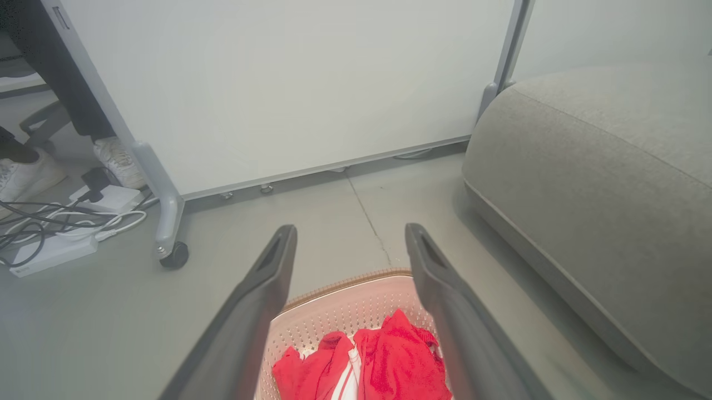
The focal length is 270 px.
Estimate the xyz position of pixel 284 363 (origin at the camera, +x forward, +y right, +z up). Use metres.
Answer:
(0.405, -0.108, -0.228)

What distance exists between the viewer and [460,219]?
0.734 m

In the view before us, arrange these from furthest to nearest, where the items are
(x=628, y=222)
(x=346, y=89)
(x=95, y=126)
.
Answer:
(x=95, y=126) > (x=346, y=89) > (x=628, y=222)

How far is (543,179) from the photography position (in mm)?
450

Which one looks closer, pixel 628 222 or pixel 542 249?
pixel 628 222

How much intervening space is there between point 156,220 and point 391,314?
0.726 meters

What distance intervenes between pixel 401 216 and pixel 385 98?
0.324m

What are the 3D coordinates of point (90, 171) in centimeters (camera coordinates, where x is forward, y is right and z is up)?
(82.7, -84.6, 12.9)

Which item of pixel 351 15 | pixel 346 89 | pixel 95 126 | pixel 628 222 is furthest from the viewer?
pixel 95 126

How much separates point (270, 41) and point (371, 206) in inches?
18.43

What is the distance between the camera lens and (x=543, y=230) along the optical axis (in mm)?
470

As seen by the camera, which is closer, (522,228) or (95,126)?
(522,228)

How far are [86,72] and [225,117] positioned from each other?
258mm

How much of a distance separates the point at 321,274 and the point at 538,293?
0.466 metres

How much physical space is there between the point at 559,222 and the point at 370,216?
1.412ft

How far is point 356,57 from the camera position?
2.095ft

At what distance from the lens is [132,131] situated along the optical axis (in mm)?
583

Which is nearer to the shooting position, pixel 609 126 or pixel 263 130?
pixel 609 126

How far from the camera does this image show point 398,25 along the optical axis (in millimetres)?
623

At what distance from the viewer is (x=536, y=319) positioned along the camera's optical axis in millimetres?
520

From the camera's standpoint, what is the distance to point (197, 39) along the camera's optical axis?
51.6cm

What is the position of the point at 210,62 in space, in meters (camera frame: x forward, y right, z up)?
(0.549, -0.300, 0.310)

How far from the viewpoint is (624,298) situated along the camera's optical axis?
0.363m
